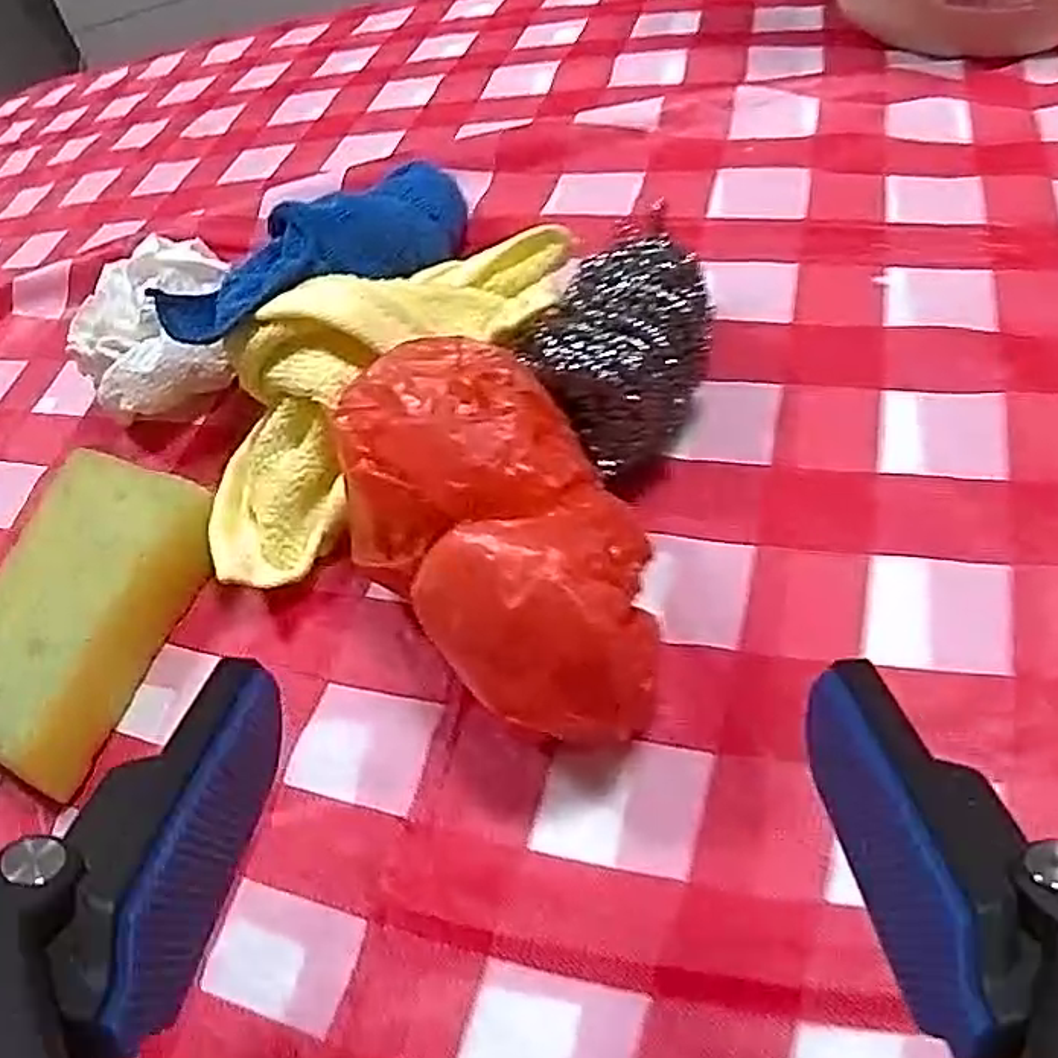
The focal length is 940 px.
1. What does the orange bag @ <474, 495> measure across?
46 mm
2. Give an estimate of the overall length of the orange bag @ <474, 495>.
98 mm
3. What depth does the camera see the yellow cloth at?
244 mm
